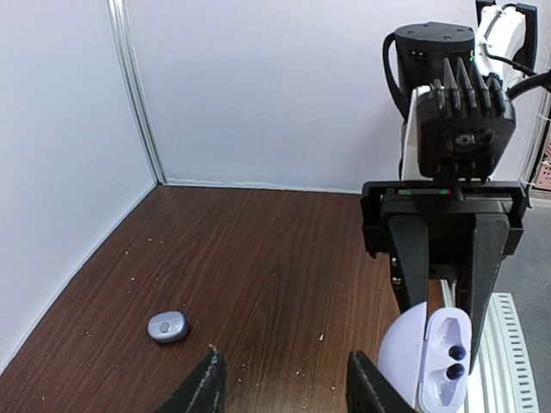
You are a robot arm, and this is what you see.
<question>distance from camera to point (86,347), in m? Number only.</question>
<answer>0.367</answer>
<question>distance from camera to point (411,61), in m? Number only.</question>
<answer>0.167</answer>
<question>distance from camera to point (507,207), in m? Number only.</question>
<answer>0.131</answer>
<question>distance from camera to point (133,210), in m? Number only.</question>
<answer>0.690</answer>
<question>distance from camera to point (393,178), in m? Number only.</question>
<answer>0.666</answer>
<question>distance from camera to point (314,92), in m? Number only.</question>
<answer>0.594</answer>
